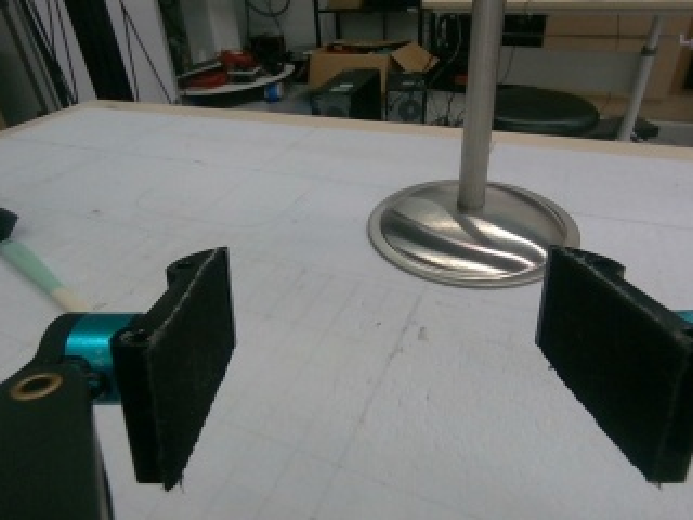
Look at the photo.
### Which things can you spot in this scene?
I can see two black gripper jaws, a metal pole on a base, a white tabletop, a cardboard box, a dark seat and some cables.

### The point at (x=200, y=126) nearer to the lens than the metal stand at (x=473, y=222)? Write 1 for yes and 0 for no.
0

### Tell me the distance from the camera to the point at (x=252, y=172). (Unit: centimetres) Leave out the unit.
45.0

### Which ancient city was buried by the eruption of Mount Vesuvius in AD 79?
Pompeii

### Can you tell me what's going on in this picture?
Two black gripper jaws are open over a white tabletop, with a metal pole on a shiny base in front of them and a cluttered room behind.

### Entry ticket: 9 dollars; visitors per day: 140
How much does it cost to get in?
An entry ticket costs 9 dollars.

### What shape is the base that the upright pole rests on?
Round, like a disc

